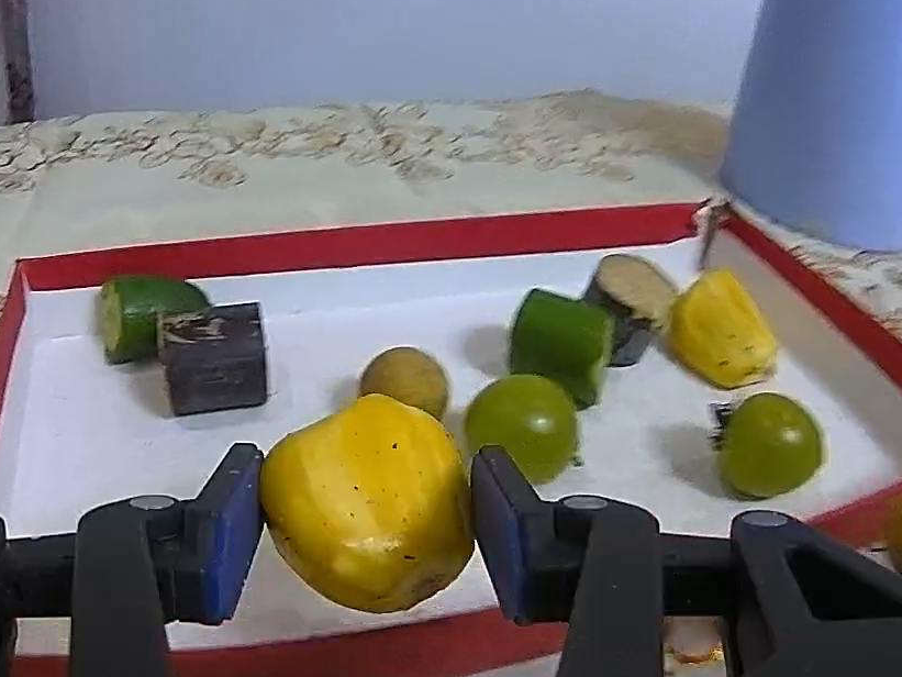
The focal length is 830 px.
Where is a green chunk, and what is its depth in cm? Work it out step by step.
Pixel: (560, 341)
Edge pixels: (511, 334), (607, 362)
Apparent size = √((607 - 511)² + (362 - 334)²) = 100 px
Physical size ≈ 3.5 cm
Depth = focal length × physical size / apparent size = 830 × 3.5 / 100 = 29.1 cm
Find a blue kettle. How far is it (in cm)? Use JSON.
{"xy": [847, 132], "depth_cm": 40.8}
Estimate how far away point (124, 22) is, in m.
1.16
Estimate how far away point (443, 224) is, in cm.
34.1
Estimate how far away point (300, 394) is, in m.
0.28
